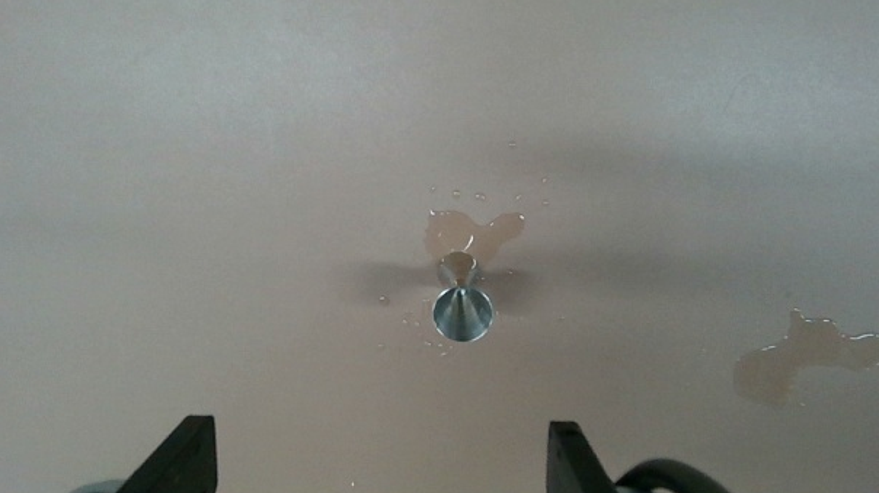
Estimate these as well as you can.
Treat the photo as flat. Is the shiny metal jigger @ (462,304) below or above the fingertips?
Above.

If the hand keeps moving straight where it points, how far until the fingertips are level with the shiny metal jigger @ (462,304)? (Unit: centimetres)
29.1 centimetres.

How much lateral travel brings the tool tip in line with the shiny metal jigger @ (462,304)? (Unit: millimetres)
Right: 45 millimetres.

